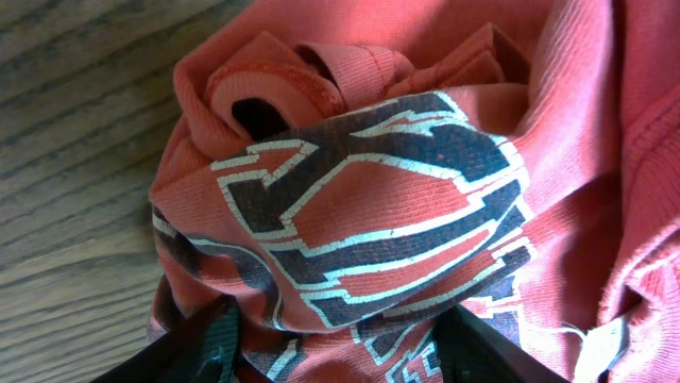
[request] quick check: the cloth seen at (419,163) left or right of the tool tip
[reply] Right.
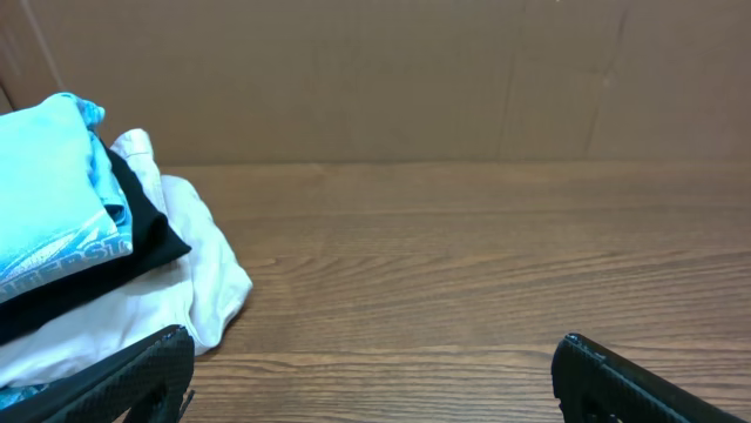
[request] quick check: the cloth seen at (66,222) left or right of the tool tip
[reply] Left.
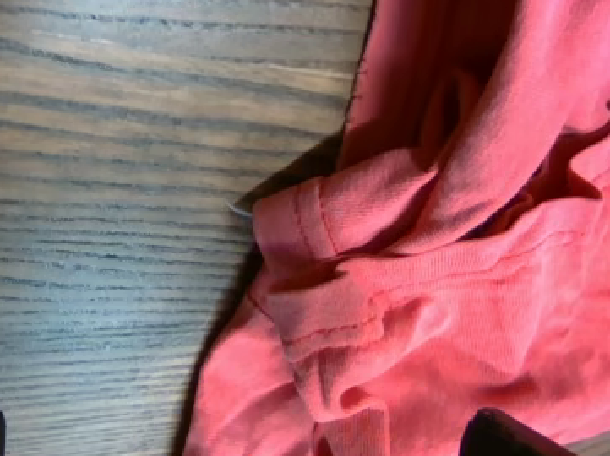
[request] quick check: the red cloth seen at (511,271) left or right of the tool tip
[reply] Right.
